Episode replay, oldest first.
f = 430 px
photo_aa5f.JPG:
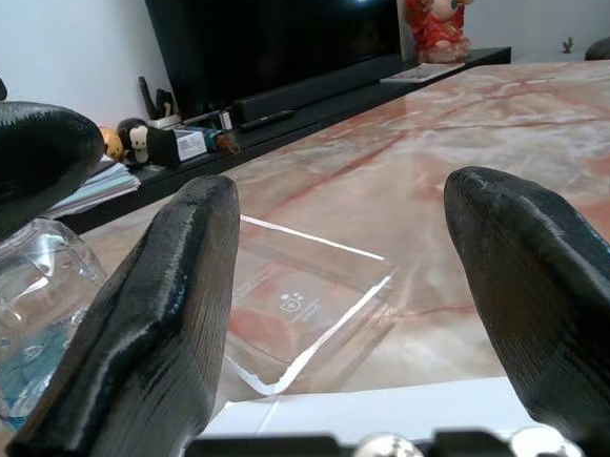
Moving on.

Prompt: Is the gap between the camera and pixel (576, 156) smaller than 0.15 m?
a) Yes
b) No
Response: b

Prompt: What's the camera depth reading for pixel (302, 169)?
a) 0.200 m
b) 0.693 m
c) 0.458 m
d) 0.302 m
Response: c

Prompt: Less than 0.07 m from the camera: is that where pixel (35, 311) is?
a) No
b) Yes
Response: a

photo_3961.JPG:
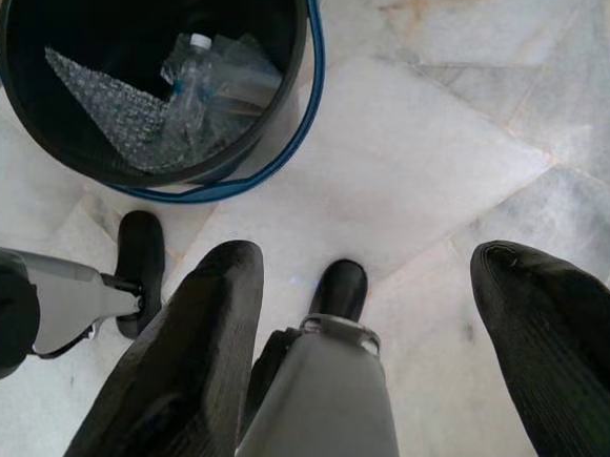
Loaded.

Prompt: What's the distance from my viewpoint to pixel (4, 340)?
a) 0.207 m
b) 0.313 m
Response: b

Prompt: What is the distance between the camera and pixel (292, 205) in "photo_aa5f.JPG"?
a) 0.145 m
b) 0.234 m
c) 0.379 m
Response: c

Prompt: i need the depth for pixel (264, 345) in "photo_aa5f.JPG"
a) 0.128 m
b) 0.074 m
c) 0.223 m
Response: c

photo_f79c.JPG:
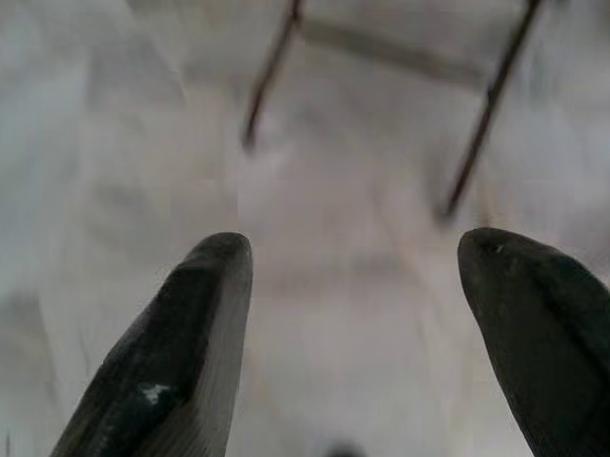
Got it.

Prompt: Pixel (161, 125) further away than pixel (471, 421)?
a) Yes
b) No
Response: a

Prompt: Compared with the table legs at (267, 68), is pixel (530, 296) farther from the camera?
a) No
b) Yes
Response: a

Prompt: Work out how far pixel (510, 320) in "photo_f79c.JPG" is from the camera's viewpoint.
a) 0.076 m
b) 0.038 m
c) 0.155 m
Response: a

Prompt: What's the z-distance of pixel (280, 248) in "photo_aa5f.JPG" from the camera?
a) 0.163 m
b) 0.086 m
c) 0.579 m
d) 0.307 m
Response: d

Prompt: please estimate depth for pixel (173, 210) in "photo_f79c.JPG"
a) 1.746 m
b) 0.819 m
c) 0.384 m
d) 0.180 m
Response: b

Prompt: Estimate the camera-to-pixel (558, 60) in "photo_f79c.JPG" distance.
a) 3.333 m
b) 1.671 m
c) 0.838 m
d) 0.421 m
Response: c

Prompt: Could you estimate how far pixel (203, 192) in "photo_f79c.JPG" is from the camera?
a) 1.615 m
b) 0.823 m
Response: b

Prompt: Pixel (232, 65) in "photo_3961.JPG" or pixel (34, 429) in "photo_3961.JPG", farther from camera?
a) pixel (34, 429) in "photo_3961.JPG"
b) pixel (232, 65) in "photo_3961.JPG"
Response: a

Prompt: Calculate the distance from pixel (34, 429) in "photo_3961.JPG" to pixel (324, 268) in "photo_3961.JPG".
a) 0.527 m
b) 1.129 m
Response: a

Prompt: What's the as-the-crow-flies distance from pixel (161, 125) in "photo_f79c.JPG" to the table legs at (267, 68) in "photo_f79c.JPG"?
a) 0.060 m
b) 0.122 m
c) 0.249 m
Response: c

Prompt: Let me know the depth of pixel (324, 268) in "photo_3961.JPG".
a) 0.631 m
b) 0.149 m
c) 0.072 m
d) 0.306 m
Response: a

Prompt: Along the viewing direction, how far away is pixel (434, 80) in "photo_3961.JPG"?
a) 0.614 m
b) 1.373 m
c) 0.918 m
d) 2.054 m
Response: a

